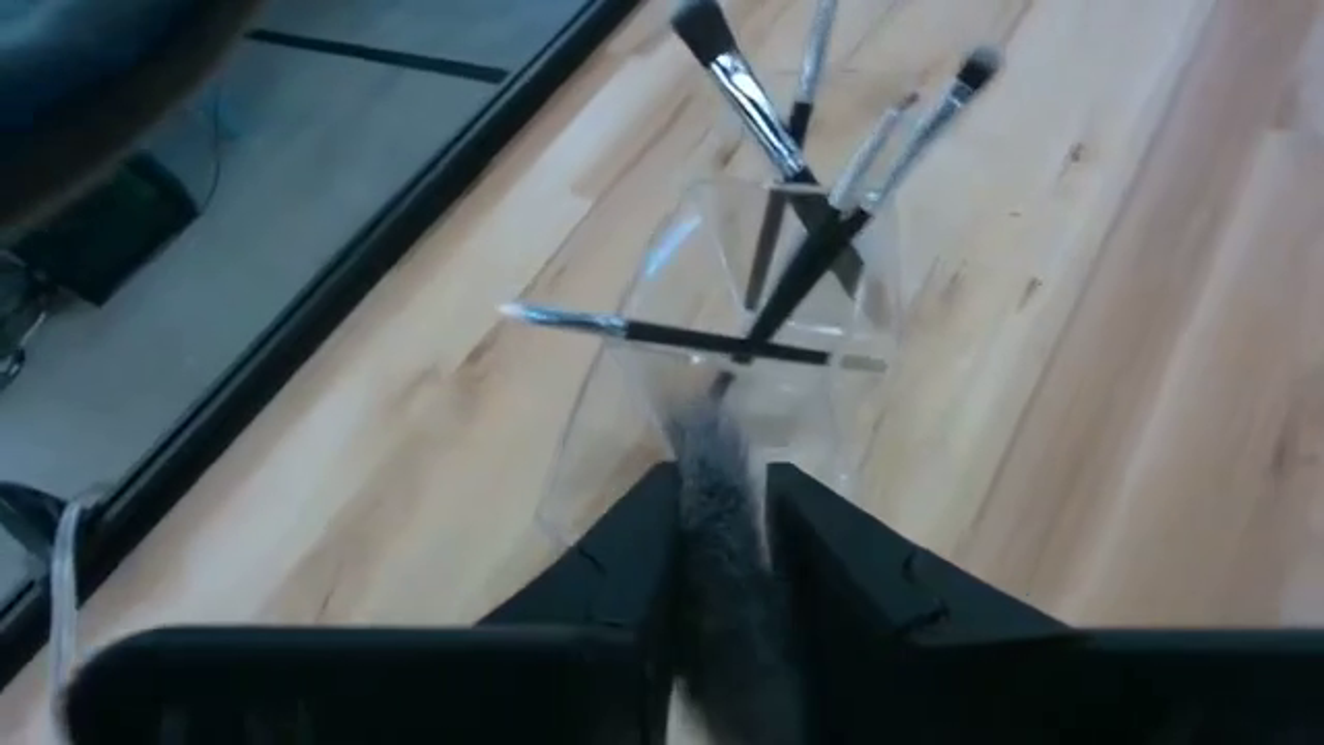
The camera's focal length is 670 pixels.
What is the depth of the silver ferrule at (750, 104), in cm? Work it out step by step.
Real size ≈ 4.7 cm
Edges: (720, 55), (794, 172)
Apparent size = √((794 − 720)² + (172 − 55)²) = 138 px
Distance = focal length × real size / apparent size = 670 × 4.7 / 138 = 22.8 cm
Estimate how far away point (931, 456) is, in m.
0.238
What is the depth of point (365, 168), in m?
2.215
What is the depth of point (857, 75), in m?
0.360
